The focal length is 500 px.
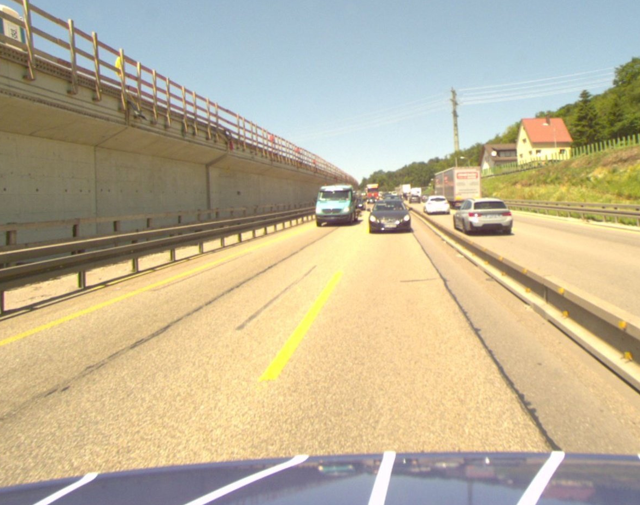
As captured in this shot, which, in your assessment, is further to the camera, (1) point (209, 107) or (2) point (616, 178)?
(2) point (616, 178)

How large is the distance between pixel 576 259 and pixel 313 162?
43.1m

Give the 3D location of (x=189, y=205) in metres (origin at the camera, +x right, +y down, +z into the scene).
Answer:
(-5.98, -2.31, 24.62)

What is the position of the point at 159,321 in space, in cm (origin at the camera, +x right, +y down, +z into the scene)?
(-222, 95, 769)

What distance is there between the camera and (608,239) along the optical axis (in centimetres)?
1574

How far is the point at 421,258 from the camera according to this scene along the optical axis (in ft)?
42.9

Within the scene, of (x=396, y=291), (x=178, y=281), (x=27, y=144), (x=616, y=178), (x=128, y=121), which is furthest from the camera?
(x=616, y=178)

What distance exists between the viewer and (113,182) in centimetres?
1836

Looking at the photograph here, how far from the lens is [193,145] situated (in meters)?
22.2

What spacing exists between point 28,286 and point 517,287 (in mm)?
7462

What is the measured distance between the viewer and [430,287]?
9089 millimetres

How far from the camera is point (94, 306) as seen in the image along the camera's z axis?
908 cm

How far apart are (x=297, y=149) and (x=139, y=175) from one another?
84.0 ft

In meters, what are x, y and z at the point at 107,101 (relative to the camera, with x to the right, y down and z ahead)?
(-6.34, -4.67, 15.90)

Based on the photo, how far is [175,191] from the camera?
2318 centimetres

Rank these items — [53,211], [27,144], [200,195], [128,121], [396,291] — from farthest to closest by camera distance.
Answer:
[200,195] → [128,121] → [53,211] → [27,144] → [396,291]

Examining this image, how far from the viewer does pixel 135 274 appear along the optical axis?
12.2 metres

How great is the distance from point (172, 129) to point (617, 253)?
1648cm

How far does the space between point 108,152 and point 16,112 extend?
5.34m

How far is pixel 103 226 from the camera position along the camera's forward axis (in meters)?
17.8

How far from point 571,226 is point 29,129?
818 inches

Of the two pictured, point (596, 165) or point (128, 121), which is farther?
point (596, 165)
